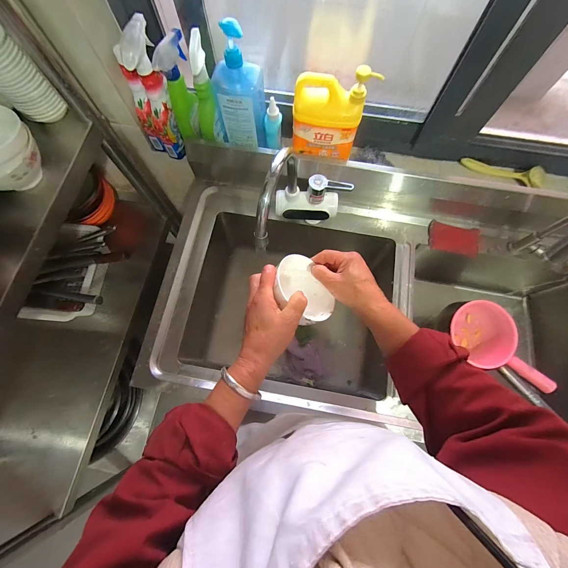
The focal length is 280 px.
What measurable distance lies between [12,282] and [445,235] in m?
0.94

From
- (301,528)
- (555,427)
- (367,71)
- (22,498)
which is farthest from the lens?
(22,498)

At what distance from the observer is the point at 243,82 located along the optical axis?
0.58 metres

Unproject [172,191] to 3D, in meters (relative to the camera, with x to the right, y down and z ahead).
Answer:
(-0.371, -0.310, 0.919)

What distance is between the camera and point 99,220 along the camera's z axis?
87.6 cm

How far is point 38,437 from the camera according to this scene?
761mm

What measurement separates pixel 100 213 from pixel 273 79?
653 mm

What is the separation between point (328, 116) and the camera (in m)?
0.58

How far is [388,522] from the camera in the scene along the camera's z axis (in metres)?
0.19

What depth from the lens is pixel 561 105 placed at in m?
1.86

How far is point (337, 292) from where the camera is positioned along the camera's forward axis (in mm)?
410

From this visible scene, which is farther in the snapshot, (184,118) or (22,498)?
(22,498)

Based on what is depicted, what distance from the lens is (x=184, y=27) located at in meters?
0.58

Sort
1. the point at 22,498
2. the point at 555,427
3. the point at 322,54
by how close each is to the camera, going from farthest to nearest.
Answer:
the point at 22,498 > the point at 322,54 > the point at 555,427

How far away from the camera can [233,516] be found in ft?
0.70

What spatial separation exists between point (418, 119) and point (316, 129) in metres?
0.27

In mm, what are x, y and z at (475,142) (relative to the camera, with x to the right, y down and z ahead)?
(481, -358, 694)

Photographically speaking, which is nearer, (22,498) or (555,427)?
(555,427)

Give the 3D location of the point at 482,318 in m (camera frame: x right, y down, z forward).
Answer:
(0.548, 0.094, 0.759)

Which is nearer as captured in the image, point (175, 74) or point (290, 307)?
point (290, 307)

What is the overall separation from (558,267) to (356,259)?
44.6 cm

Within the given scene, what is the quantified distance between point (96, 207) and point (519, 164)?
119.5cm

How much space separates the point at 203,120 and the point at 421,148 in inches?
21.91
